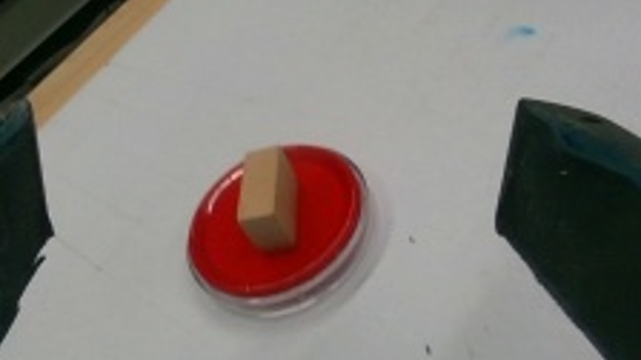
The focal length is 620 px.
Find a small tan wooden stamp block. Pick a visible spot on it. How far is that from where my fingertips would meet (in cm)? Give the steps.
Where the fingertips would meet: at (268, 150), depth ≈ 10.8 cm
Small tan wooden stamp block: at (267, 195), depth ≈ 23.1 cm
Ahead = object depth − fingertip depth = 23.1 − 10.8 = 12.3 cm
Right of the fingertips ≈ 0.5 cm
Down from the fingertips ≈ 1.1 cm
Straight-line distance = √(ahead² + right² + down²) = √(12.3² + 0.5² + 1.1²) = 12.4 cm
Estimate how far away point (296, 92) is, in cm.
32.7
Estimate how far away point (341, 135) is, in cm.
29.0
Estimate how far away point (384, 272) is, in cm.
23.1
